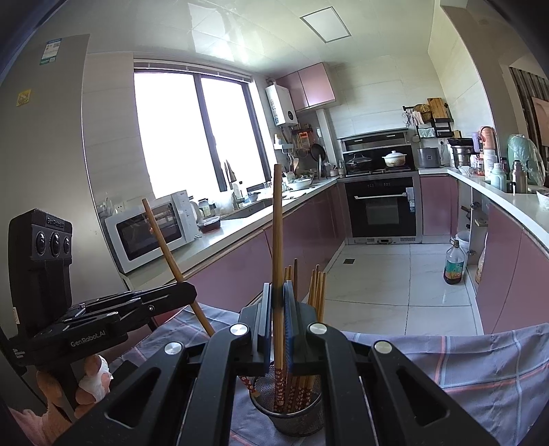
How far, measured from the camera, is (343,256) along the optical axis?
220.8cm

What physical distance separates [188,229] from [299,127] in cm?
233.6

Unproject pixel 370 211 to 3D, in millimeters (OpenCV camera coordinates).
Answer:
(1045, -282, 2144)

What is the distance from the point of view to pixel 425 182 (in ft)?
5.471

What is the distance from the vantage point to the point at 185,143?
58.12 inches

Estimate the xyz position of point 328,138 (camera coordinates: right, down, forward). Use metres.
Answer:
(0.695, -1.313, 2.515)

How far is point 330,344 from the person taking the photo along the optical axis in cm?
6.8

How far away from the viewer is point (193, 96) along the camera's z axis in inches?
58.50

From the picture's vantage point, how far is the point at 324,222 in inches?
74.63

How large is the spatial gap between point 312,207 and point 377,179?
896 millimetres

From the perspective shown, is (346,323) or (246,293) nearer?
(246,293)

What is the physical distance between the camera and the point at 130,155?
38.93 inches

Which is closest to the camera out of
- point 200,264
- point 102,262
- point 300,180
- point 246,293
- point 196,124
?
point 102,262

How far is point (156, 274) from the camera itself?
65.4cm

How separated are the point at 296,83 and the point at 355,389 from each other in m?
2.989

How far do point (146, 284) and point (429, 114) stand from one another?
2990 millimetres

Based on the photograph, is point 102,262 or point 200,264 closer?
point 102,262

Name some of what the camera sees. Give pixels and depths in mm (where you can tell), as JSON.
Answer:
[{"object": "grey checked cloth", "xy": [480, 370]}, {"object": "microwave", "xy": [148, 232]}, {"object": "black mesh cup", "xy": [292, 412]}, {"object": "oil bottle", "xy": [453, 262], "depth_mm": 1156}]
